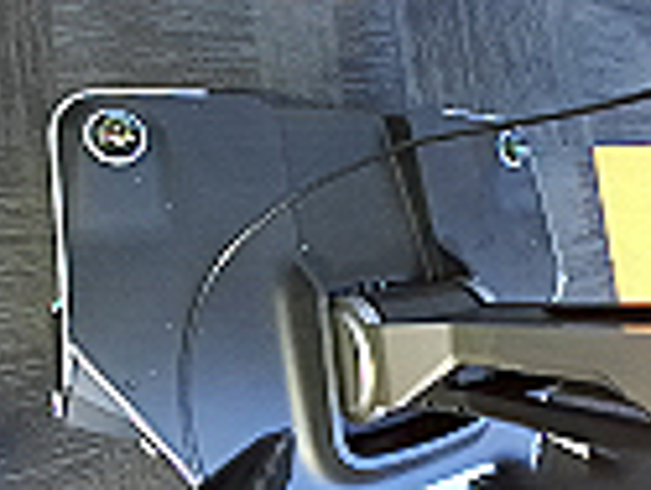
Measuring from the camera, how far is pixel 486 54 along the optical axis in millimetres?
1116

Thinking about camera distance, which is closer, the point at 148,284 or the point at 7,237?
the point at 148,284

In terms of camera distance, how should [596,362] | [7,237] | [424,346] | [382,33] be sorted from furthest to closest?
1. [382,33]
2. [7,237]
3. [424,346]
4. [596,362]

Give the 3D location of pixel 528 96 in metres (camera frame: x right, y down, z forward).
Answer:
(0.515, -0.376, 1.168)

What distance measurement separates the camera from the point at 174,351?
17.15 inches

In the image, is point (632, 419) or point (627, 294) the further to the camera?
point (627, 294)

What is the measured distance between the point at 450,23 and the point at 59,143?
0.926 meters

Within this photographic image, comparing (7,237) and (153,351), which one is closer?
(153,351)

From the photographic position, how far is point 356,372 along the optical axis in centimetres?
44.0

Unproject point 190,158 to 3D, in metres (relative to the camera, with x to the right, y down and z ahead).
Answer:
(-0.139, -0.089, 0.492)

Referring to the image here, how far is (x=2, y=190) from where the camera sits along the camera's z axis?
657 mm

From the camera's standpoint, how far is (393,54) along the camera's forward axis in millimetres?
992

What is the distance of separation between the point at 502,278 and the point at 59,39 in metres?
0.729

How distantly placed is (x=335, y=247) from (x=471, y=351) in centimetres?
26.0

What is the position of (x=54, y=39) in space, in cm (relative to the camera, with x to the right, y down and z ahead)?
(-39.4, -30.0, 70.7)

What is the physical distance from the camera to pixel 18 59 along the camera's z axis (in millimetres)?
683

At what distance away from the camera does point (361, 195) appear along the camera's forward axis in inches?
24.23

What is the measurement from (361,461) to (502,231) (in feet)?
1.259

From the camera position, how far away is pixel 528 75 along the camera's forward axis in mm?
1177

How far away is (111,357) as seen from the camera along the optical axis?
415 mm

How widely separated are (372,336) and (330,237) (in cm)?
17.9

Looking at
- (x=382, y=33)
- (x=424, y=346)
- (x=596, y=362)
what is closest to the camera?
(x=596, y=362)

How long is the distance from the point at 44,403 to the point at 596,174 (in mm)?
1345
